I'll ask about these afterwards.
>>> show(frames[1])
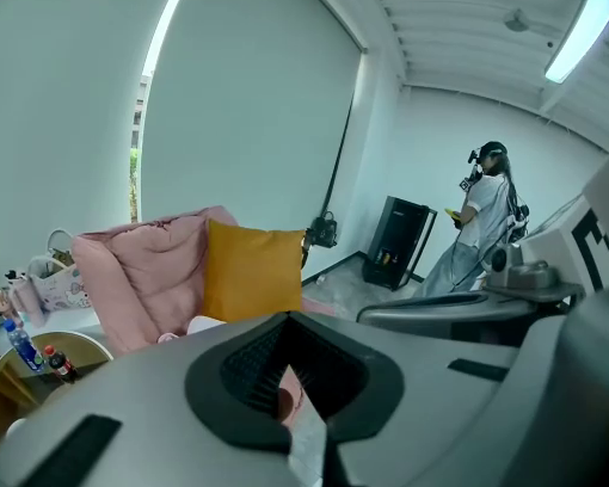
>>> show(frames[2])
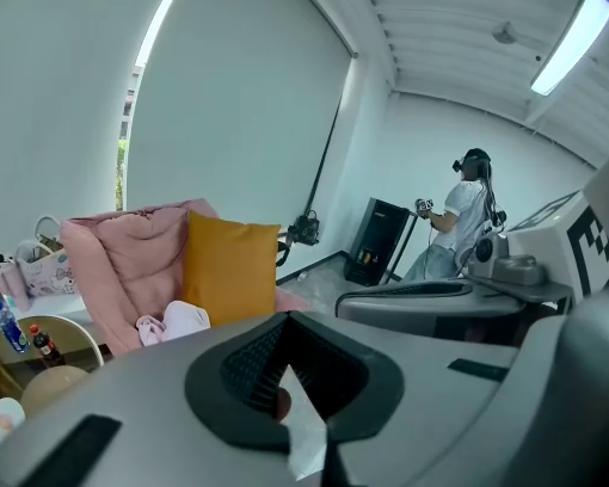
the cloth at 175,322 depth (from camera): 0.425 metres
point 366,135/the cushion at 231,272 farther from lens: point 366,135
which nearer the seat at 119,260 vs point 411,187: the seat at 119,260
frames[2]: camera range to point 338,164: 1.733 metres
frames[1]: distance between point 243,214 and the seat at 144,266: 0.719 metres
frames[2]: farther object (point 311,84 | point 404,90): point 404,90
